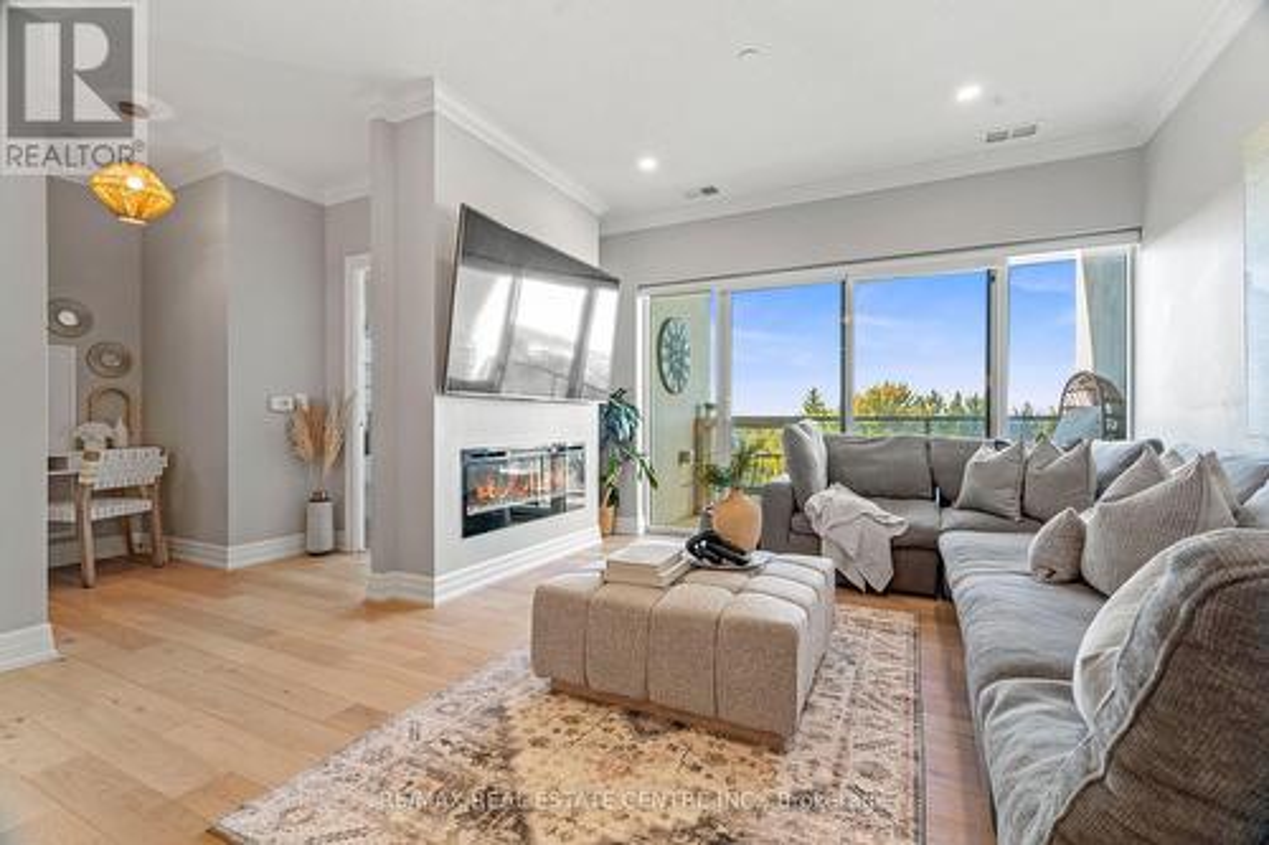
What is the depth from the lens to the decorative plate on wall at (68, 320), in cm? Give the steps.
Opposite edges: (48, 318), (93, 318)
Physical span across the view ≈ 31.1 cm
Span in the image = 93 − 48 = 45 px
Focal length ≈ 560 px
Distance from the camera = focal length × physical span ÷ span in the image = 560 × 31.1 ÷ 45 = 387.0 cm
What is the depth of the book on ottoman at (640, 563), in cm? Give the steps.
Opposite edges: (604, 563), (690, 563)
Physical span across the view ≈ 30.7 cm
Span in the image = 690 − 604 = 86 px
Distance from the camera = focal length × physical span ÷ span in the image = 560 × 30.7 ÷ 86 = 199.9 cm
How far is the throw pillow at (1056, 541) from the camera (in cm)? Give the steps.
Opposite edges: (1068, 508), (1067, 583)
Physical span across the view ≈ 27.3 cm
Span in the image = √((1068 − 1067)² + (583 − 508)²) = 75 px
Distance from the camera = focal length × physical span ÷ span in the image = 560 × 27.3 ÷ 75 = 203.8 cm
